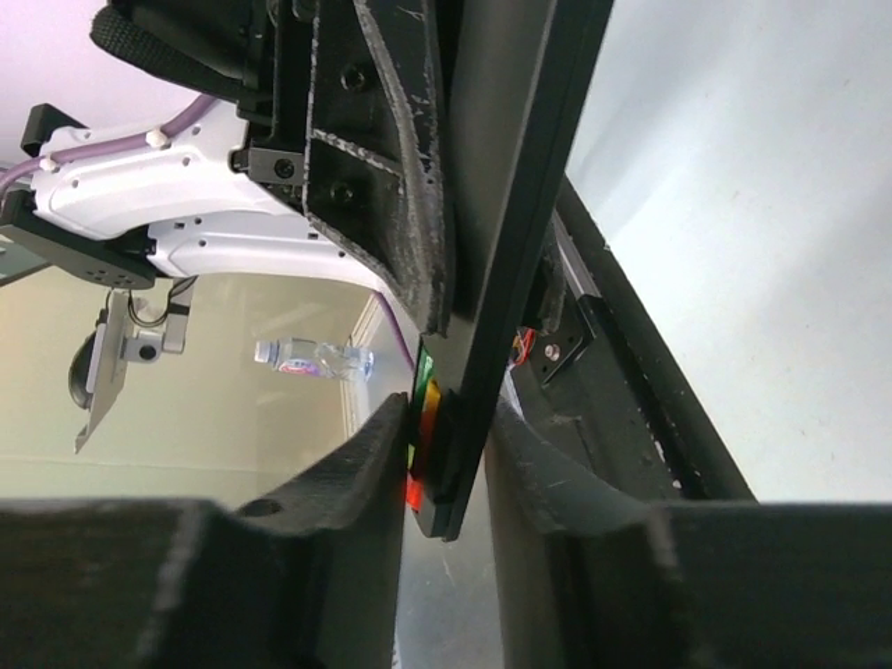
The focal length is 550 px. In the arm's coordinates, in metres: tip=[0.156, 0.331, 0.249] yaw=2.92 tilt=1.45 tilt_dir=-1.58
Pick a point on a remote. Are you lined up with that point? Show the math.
Remote: at (523, 183)
Where the gripper would land if it went straight down: (888, 475)
Gap right in the picture ≈ 0.072 m (measured in the arm's xy plane; from this camera angle, the point appears left of the landing spot)
Gap up in the picture ≈ 0.010 m
Picture right, in the arm's axes = (cos(yaw), sin(yaw)) = (cos(2.92), sin(2.92)) = (-0.976, 0.220)
Picture up, in the arm's axes = (-sin(yaw), cos(yaw)) = (-0.220, -0.976)
Move = gap right × picture right + gap up × picture up = 0.072 × (-0.976, 0.220) + 0.010 × (-0.220, -0.976) = (-0.072, 0.006) m
Goal = tip + move = (0.156, 0.331) + (-0.072, 0.006) = (0.084, 0.337) m
Length of the move = √((-0.072)² + 0.006²) = 0.072 m
Lined up (within 0.02 m)? 0.072 ≥ 0.02, so no
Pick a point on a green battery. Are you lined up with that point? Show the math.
Green battery: at (425, 374)
Where the gripper would land if it went straight down: (888, 475)
Gap right in the picture ≈ 0.013 m (measured in the arm's xy plane; from this camera angle, the point appears left of the landing spot)
Gap up in the picture ≈ 0.001 m
Picture right, in the arm's axes = (cos(yaw), sin(yaw)) = (cos(2.92), sin(2.92)) = (-0.976, 0.220)
Picture up, in the arm's axes = (-sin(yaw), cos(yaw)) = (-0.220, -0.976)
Move = gap right × picture right + gap up × picture up = 0.013 × (-0.976, 0.220) + 0.001 × (-0.220, -0.976) = (-0.013, 0.002) m
Goal = tip + move = (0.156, 0.331) + (-0.013, 0.002) = (0.143, 0.333) m
Length of the move = √((-0.013)² + 0.002²) = 0.013 m
Lined up (within 0.02 m)? 0.013 < 0.02, so yes
